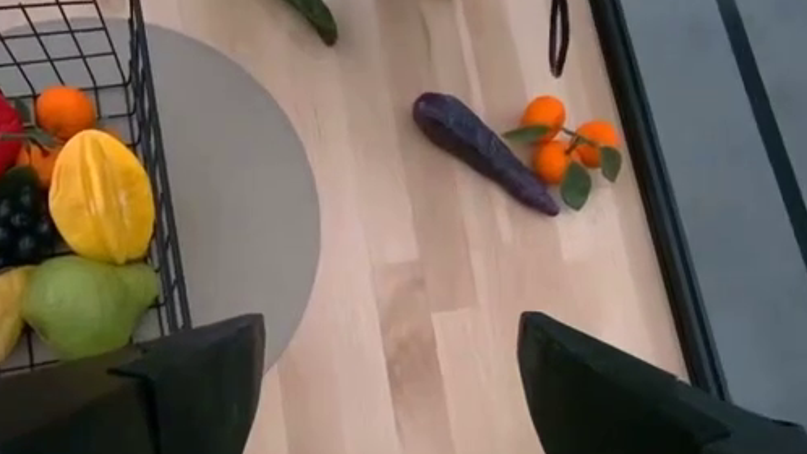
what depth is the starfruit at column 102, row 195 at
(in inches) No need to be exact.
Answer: About 15 in.
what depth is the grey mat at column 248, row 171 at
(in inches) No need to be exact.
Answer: About 18 in.
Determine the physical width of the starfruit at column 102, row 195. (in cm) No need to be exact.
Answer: About 7 cm.
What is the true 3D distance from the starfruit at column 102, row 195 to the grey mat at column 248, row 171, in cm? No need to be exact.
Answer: About 13 cm.
